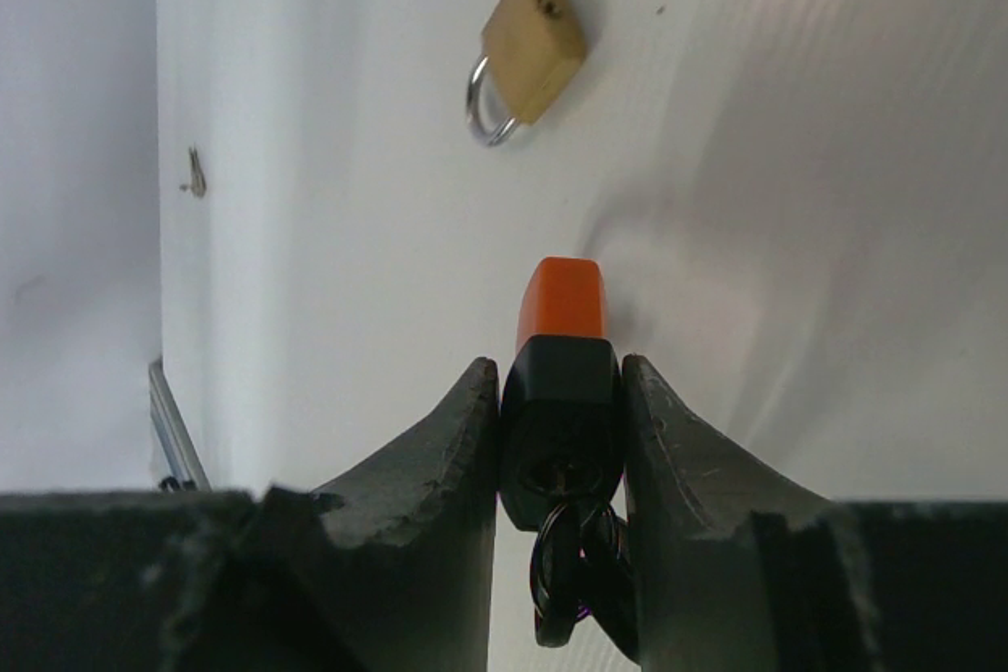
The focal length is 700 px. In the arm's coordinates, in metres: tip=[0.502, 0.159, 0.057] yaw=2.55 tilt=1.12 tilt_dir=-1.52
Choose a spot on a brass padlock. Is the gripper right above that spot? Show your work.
Brass padlock: at (532, 33)
Where the gripper would land: (704, 343)
Gap right in the picture ~ -0.051 m
Gap up in the picture ~ 0.087 m
Picture right, in the arm's axes = (cos(yaw), sin(yaw)) = (cos(2.55), sin(2.55)) = (-0.830, 0.558)
Picture up, in the arm's axes = (-sin(yaw), cos(yaw)) = (-0.558, -0.830)
Move = gap right * picture right + gap up * picture up = -0.051 * (-0.830, 0.558) + 0.087 * (-0.558, -0.830) = (-0.006, -0.101) m
Target = tip + move = (0.502, 0.159) + (-0.006, -0.101) = (0.496, 0.058) m
Distance to move = sqrt((-0.006)**2 + (-0.101)**2) = 0.101 m
Lined up (within 0.02 m)? 0.101 >= 0.02, so no
